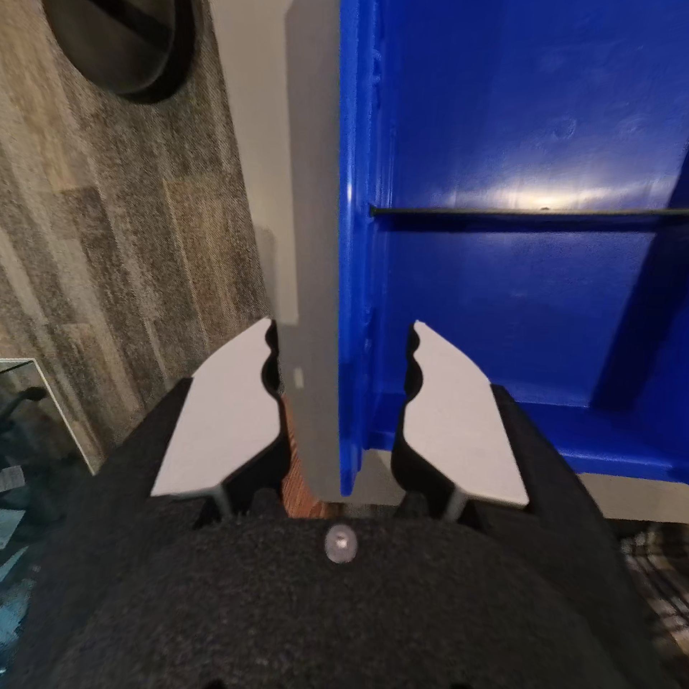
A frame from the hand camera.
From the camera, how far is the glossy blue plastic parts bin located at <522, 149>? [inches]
~6.5 inches
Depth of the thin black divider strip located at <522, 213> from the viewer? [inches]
~6.0 inches
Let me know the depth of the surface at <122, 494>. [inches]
~2.3 inches
